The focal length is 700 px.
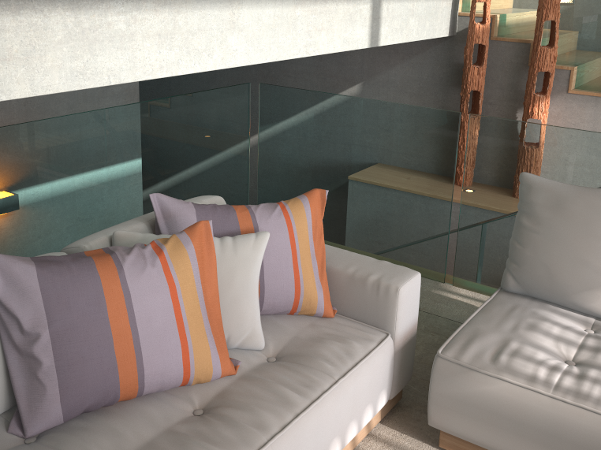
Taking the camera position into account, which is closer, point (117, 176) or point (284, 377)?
point (284, 377)

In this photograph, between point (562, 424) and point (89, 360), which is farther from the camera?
point (562, 424)

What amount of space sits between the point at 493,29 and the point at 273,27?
8.36 ft

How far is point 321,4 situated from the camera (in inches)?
152

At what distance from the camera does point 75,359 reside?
200 centimetres

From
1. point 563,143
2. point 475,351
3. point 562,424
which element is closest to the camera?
point 562,424

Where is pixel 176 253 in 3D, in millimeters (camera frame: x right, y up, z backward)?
(-388, -87, -2193)

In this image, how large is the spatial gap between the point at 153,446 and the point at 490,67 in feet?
14.5

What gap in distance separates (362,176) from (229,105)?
915 millimetres

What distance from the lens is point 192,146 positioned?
4.00m

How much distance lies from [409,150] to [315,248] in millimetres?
1405

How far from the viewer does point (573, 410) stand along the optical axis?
2.25 meters

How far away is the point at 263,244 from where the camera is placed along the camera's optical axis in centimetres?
248

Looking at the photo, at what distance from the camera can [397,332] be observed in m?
2.63

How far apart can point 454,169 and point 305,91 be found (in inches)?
40.3

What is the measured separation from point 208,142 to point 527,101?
2.57 m

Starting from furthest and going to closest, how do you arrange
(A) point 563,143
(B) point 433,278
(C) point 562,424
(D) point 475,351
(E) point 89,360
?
(B) point 433,278 > (A) point 563,143 > (D) point 475,351 > (C) point 562,424 > (E) point 89,360

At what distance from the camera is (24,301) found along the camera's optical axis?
198 cm

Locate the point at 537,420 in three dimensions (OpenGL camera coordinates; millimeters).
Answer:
(765, -627, -2319)

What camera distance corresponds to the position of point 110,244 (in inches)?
94.5

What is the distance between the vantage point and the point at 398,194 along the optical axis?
3.97m

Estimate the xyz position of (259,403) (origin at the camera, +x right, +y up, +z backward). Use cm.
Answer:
(-12, -53, -216)

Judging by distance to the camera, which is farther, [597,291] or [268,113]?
[268,113]
